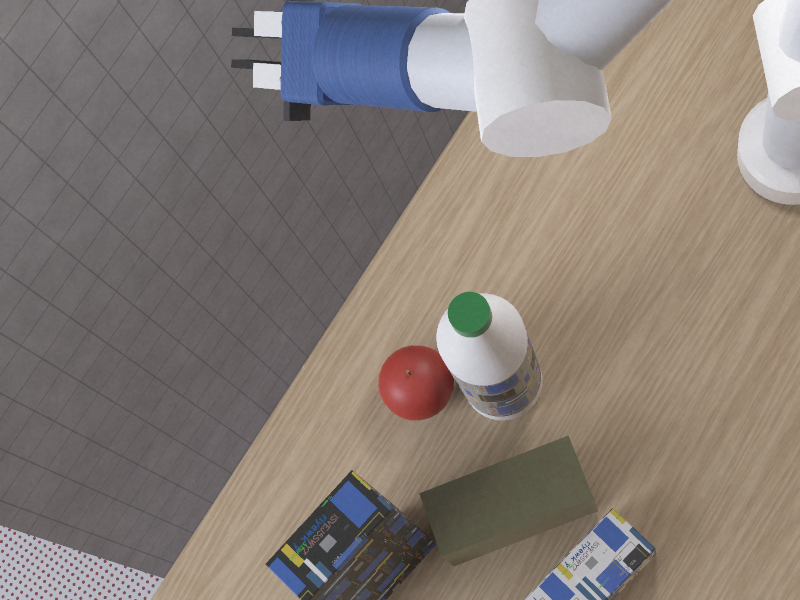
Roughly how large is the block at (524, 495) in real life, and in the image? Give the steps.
True size: about 12.4 cm
Opposite edges: (433, 531), (583, 473)
Size in pixels = sqrt((583 - 433)^2 + (531 - 473)^2) = 161 px
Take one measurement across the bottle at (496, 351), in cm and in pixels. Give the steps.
True size: about 6.2 cm
Opposite edges: (452, 374), (527, 336)
Size in pixels = sqrt((527 - 452)^2 + (374 - 336)^2) = 84 px
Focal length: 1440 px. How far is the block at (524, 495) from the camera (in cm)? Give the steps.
Distance from the camera = focal length * true size / size in pixels = 1440 * 12.4 / 161 = 110.9 cm
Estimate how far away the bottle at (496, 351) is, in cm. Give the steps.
Distance from the camera = focal length * true size / size in pixels = 1440 * 6.2 / 84 = 106.3 cm
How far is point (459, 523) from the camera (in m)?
1.108
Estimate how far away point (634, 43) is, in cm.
126.6
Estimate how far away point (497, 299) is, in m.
1.062
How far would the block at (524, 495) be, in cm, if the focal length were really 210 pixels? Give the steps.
Distance from the camera = focal length * true size / size in pixels = 210 * 12.4 / 161 = 16.2 cm
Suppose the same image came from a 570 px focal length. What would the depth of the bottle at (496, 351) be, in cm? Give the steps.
Distance from the camera = focal length * true size / size in pixels = 570 * 6.2 / 84 = 42.1 cm
